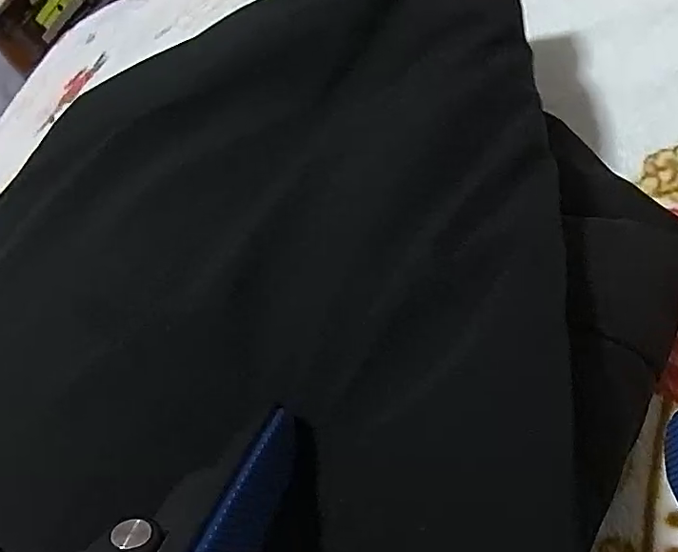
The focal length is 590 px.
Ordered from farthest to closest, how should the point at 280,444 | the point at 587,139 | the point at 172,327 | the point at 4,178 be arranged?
the point at 4,178 → the point at 587,139 → the point at 172,327 → the point at 280,444

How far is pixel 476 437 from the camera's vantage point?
11.4cm

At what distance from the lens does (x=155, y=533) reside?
7.9cm

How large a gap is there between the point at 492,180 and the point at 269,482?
0.304ft

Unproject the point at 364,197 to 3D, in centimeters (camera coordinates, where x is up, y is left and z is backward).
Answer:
(2.1, -0.7, -15.9)

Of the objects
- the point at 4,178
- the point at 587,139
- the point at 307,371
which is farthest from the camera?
the point at 4,178

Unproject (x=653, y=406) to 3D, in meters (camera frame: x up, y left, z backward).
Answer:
(-0.035, -0.081, -0.136)

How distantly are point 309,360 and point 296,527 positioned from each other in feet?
0.14

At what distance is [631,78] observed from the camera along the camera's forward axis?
205 millimetres

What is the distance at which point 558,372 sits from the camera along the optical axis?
11.5 cm

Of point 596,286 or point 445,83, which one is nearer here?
point 596,286

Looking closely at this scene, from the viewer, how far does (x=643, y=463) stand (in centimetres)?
12.9

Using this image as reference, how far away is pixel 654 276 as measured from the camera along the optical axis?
0.14m

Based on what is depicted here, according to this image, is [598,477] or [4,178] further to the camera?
[4,178]

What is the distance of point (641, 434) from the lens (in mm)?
133

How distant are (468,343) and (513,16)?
0.378 feet

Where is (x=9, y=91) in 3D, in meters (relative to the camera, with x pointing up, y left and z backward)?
(0.583, 1.134, -1.673)

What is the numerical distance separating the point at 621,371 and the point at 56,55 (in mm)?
1248

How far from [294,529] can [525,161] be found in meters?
0.11

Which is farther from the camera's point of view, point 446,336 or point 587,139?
point 587,139

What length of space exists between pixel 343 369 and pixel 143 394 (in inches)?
2.33

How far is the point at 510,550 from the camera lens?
9.8cm

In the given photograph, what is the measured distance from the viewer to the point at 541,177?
14.3 centimetres
